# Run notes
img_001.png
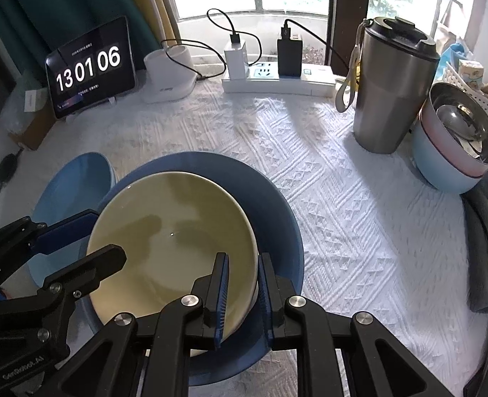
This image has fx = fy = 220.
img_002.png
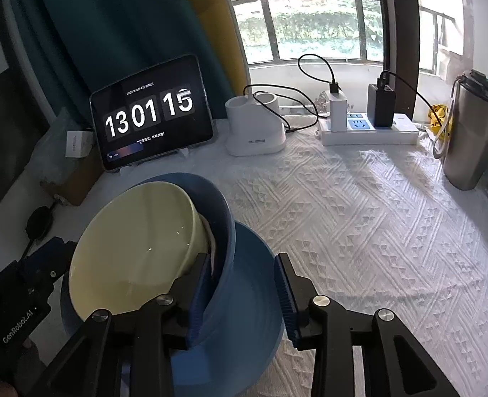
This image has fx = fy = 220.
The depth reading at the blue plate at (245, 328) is 0.157 m.
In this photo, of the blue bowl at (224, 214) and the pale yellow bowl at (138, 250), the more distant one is the pale yellow bowl.
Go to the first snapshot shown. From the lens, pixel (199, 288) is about 0.088 m away.
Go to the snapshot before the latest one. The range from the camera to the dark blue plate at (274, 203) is 0.145 m.
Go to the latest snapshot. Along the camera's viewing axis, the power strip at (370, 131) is 0.306 m out.
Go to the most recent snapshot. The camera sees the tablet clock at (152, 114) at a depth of 0.370 m.
